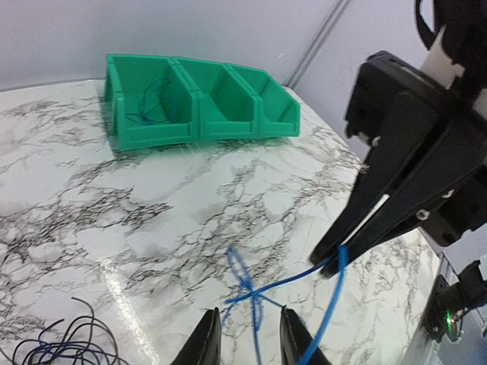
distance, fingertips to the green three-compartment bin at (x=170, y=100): 16 in
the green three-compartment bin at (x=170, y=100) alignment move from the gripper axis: left 5 in and up 2 in
